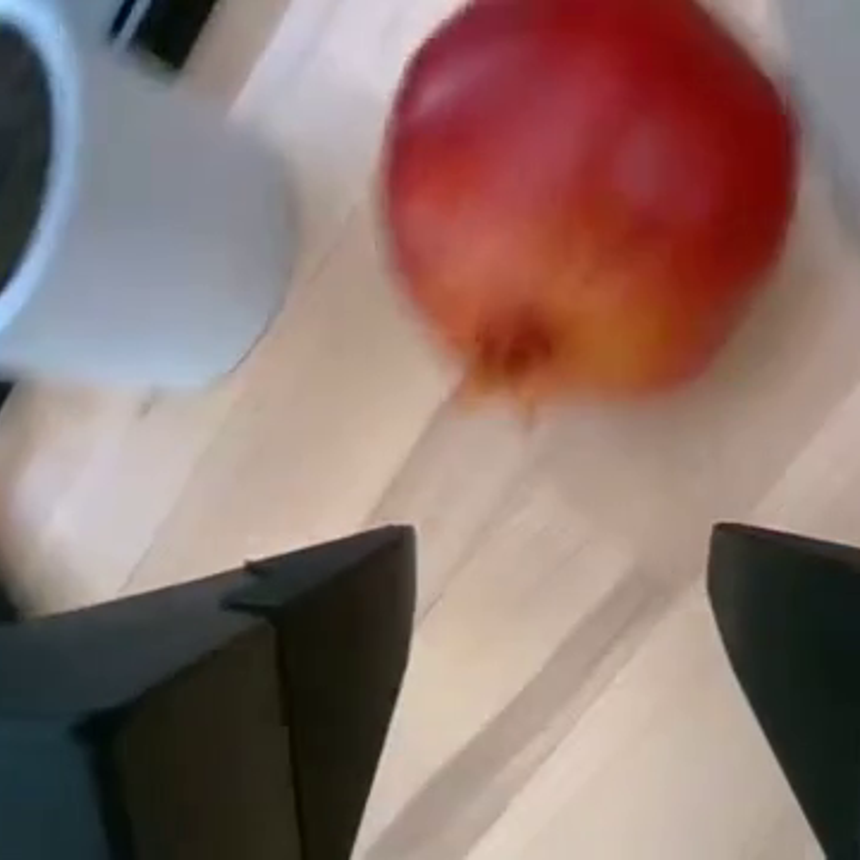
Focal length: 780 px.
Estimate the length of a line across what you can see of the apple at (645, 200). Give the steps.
Physical size ~ 7.8 cm
Endpoints: (378, 200), (794, 200)
Size in the image = 794 - 378 = 416 px
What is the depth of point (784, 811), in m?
0.165
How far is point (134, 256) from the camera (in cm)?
19.2
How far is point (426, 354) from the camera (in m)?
0.220
